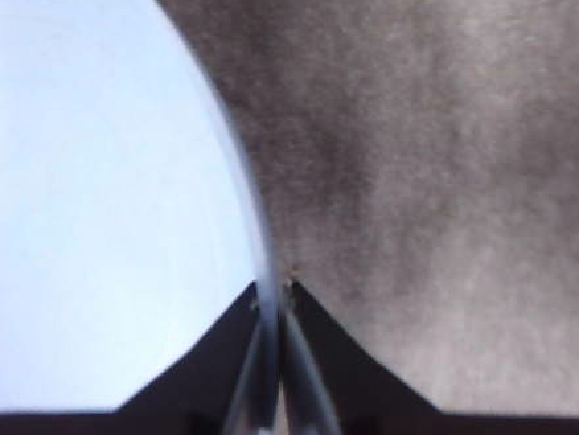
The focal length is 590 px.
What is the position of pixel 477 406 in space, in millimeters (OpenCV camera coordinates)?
(53, 53, 174)

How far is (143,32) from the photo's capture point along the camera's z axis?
0.479 ft

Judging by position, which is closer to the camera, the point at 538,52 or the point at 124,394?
the point at 538,52

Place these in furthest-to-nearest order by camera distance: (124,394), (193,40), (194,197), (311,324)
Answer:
(193,40) → (124,394) → (194,197) → (311,324)

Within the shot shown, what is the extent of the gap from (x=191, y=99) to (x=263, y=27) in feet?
0.215

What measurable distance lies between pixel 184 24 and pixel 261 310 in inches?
5.43

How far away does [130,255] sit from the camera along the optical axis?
17.1 centimetres

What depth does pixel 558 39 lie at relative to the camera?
0.156 m

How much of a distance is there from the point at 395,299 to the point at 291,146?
0.059 metres

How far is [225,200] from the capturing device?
5.89 inches

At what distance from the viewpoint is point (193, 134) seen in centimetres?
14.9

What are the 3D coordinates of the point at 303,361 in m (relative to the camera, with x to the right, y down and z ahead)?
(0.002, 0.024, 0.099)

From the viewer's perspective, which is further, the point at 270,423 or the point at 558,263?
the point at 558,263

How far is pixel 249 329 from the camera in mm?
106

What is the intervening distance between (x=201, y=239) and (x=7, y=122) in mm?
77

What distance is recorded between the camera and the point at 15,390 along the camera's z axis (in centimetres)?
20.4

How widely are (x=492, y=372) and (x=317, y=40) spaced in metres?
0.112

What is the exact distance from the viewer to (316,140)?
0.192 m

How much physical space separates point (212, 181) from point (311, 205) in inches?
2.05

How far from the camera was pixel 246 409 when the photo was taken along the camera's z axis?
0.098 metres

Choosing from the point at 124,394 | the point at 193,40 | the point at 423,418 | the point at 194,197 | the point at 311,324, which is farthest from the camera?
the point at 193,40

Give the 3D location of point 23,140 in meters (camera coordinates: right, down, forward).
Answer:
(-0.082, -0.024, 0.181)

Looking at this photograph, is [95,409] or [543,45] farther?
[95,409]
